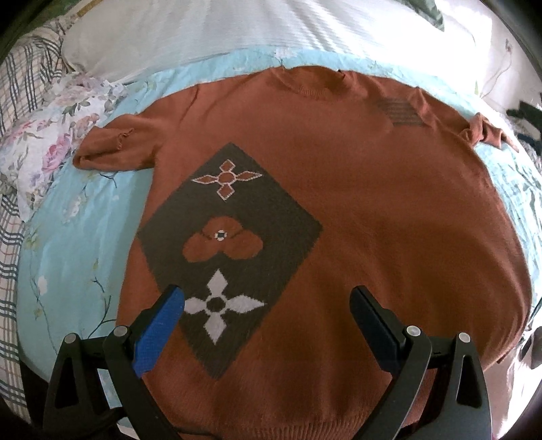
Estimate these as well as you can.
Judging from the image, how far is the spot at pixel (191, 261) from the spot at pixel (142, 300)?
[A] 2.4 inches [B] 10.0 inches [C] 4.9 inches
A
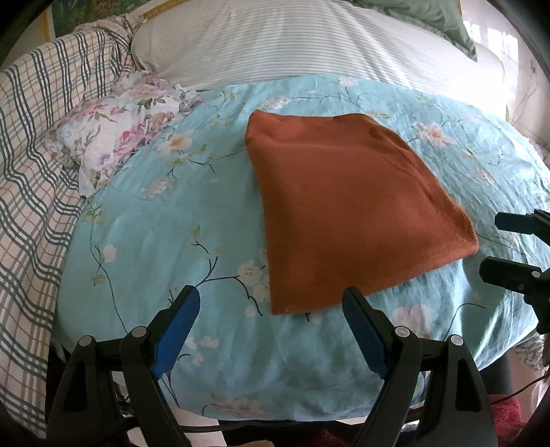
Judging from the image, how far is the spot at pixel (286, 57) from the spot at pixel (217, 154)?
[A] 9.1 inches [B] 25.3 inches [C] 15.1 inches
C
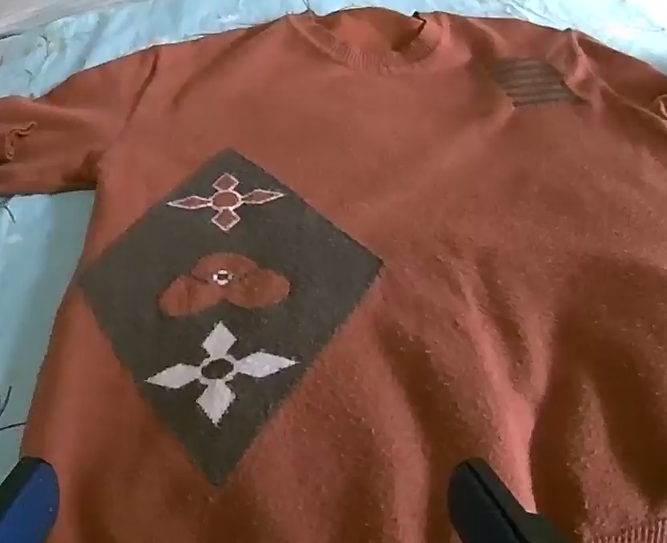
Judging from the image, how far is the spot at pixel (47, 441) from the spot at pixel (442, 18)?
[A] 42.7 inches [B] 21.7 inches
B
